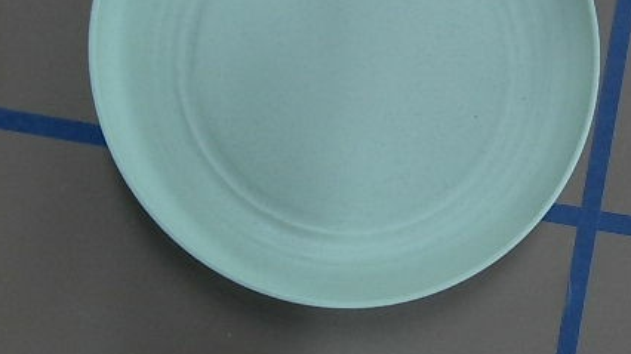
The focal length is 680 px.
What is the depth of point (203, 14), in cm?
31.2
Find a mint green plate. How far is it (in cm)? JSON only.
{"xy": [345, 31], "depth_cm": 31.9}
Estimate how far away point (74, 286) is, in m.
0.317
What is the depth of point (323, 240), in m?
0.313
